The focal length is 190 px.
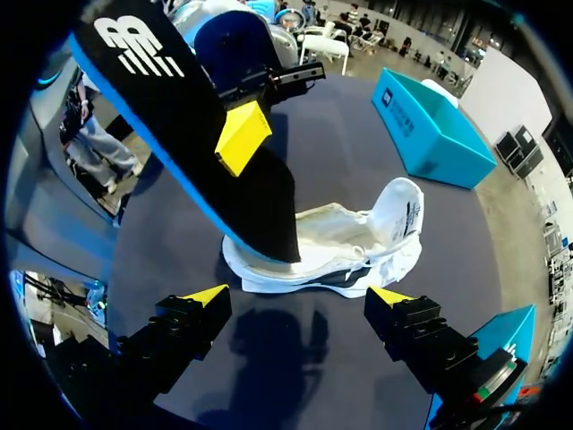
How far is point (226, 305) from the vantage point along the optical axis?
109mm

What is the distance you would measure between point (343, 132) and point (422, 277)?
37.6cm

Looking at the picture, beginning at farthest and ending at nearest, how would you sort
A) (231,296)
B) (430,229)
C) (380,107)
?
1. (380,107)
2. (430,229)
3. (231,296)

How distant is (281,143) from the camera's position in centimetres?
38.6

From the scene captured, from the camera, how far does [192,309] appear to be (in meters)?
0.073

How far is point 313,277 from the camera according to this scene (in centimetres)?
18.7

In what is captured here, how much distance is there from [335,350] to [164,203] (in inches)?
15.44

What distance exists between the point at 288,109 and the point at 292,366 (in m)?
0.565

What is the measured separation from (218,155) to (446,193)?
0.527 metres

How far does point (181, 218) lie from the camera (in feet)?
0.951

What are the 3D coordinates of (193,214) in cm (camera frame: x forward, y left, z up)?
(29.6, 18.5, 1.0)

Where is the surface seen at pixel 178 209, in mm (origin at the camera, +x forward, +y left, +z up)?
(297, 222, 21)

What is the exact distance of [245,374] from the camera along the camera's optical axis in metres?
0.196

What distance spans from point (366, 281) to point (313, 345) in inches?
4.69

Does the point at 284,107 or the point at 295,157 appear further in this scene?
the point at 284,107

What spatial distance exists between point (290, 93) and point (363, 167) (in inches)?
11.08

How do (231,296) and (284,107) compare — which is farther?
(284,107)

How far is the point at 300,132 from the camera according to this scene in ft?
1.345

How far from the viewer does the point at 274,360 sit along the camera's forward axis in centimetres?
21.2

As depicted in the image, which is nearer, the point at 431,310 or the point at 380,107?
the point at 431,310

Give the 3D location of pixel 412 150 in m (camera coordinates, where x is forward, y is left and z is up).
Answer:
(0.364, -0.266, 0.165)

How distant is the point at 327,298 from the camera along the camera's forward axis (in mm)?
260

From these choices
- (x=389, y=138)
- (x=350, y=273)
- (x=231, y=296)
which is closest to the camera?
(x=350, y=273)
